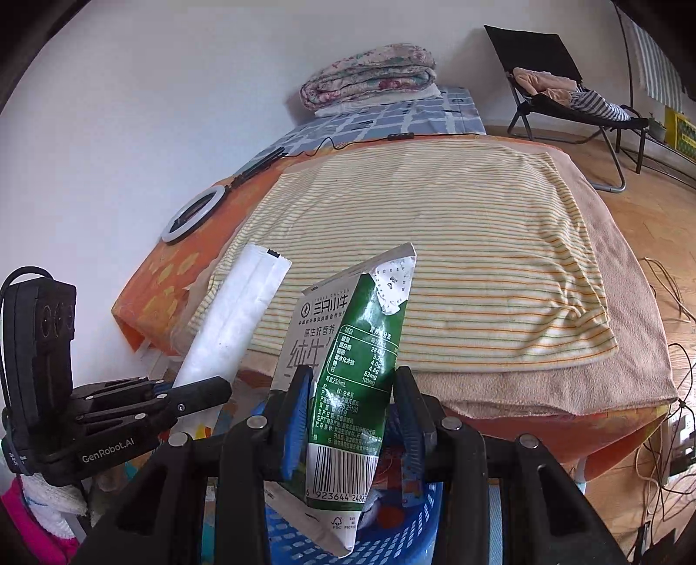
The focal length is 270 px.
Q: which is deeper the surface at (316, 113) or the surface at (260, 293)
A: The surface at (316, 113).
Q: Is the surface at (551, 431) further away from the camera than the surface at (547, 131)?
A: Nope.
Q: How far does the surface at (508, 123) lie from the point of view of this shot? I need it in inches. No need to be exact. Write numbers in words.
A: Forty-nine inches.
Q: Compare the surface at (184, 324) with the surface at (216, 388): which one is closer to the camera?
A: The surface at (216, 388).
